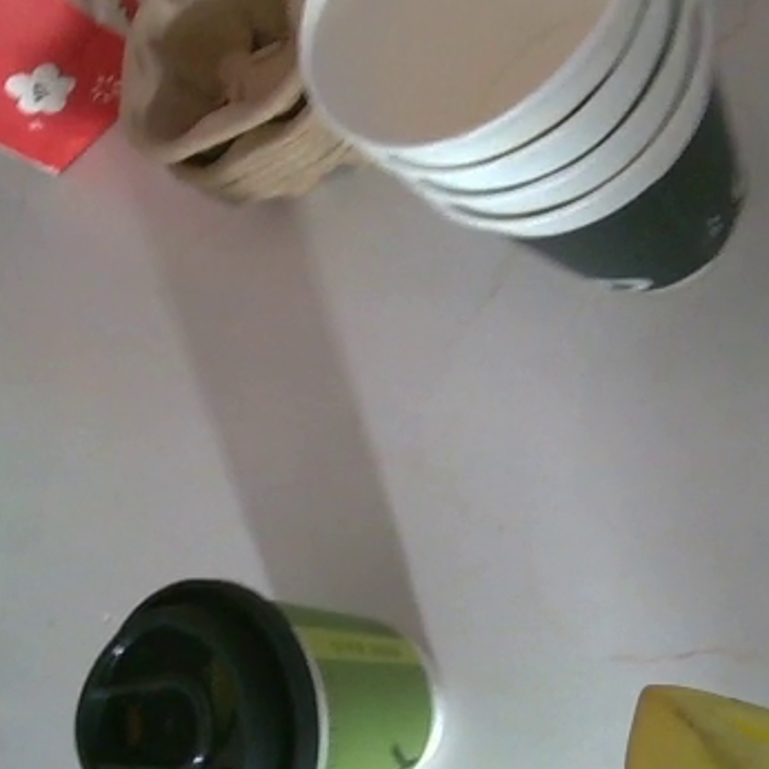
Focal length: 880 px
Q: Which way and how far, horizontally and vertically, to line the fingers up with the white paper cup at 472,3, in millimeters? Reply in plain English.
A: The offset is 39 millimetres right and 67 millimetres up.
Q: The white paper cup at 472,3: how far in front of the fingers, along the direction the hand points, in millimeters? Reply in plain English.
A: About 149 millimetres.
